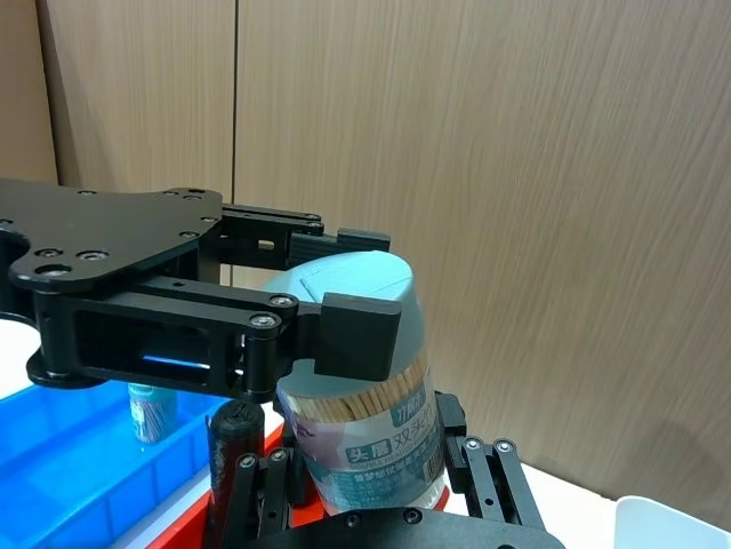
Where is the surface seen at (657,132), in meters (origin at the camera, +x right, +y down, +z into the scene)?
(0.267, -0.130, 0.405)

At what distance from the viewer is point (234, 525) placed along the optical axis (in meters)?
0.118

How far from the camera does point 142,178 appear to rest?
2.381 ft

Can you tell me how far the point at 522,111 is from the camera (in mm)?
451

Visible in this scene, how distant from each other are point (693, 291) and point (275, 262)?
0.436 metres

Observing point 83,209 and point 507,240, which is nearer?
point 83,209

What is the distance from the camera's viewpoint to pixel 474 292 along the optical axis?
53.0 centimetres

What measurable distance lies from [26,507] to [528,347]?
1.735ft

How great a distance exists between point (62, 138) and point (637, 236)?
896mm

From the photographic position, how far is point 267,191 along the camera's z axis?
2.045ft

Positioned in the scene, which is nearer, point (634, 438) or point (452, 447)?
point (452, 447)

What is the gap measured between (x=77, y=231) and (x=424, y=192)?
44.5 cm

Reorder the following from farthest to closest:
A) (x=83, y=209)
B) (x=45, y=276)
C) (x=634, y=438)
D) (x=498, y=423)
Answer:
(x=498, y=423) → (x=634, y=438) → (x=83, y=209) → (x=45, y=276)

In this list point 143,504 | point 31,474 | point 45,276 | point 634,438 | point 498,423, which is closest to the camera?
point 45,276

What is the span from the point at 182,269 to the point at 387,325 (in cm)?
6.0

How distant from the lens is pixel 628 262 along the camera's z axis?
0.446 m

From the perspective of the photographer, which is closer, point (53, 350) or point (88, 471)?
point (53, 350)

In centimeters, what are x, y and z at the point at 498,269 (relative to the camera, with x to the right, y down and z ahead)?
(15.3, -0.6, 50.8)

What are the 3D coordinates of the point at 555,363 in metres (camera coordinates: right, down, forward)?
(0.219, 0.100, 0.510)

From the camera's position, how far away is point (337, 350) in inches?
3.80

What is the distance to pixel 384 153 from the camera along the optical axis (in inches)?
20.88

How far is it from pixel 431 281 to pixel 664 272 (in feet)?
0.789

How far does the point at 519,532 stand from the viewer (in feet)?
0.341
